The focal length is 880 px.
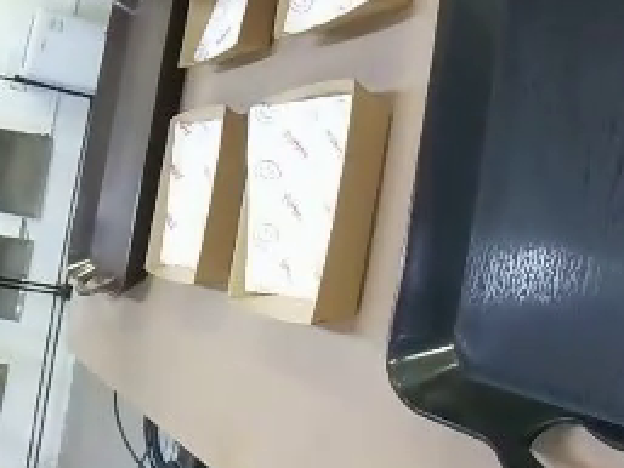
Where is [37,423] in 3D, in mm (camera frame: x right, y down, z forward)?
(-1309, 917, 4039)

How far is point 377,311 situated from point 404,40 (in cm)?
16.2

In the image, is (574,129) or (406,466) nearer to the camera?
(574,129)

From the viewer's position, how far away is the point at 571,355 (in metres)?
0.352

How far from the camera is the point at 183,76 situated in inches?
34.39

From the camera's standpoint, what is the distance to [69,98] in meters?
4.066

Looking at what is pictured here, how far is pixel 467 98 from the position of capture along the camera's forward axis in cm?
42.9

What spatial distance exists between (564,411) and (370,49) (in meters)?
0.285

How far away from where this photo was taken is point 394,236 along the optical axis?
0.498m

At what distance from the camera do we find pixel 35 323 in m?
4.028

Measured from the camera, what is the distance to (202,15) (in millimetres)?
815

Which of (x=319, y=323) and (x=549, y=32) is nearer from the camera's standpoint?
(x=549, y=32)

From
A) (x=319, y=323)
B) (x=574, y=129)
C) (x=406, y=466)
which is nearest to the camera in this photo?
(x=574, y=129)

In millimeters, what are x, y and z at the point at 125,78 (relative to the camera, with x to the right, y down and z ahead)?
(-214, -183, 1001)

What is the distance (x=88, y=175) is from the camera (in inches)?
43.52

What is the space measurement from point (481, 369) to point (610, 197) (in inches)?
4.07

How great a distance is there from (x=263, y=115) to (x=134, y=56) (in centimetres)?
43.3

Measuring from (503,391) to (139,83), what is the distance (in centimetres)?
65.4

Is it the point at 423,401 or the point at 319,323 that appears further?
the point at 319,323

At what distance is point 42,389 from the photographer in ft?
13.260

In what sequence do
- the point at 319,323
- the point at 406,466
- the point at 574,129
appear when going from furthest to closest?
the point at 319,323 > the point at 406,466 > the point at 574,129

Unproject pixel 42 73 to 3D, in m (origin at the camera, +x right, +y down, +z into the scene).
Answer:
(-1.261, -0.774, 4.008)

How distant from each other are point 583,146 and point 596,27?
0.053 meters
